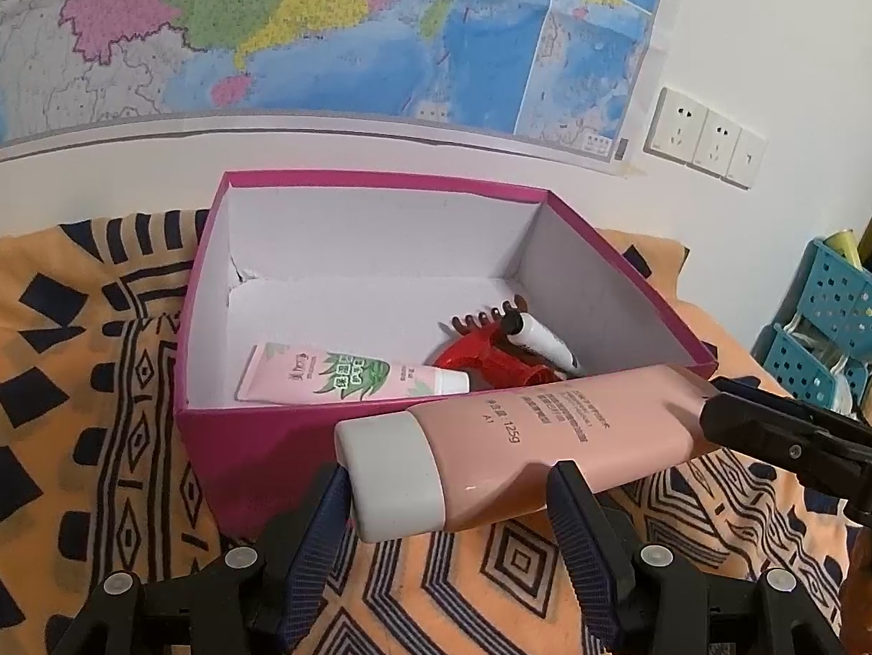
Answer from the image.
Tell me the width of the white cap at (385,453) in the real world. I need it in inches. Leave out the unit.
0.9
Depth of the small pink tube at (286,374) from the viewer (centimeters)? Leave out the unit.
27.3
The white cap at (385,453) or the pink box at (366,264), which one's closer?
white cap
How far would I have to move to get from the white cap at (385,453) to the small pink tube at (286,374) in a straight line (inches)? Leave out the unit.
7.1
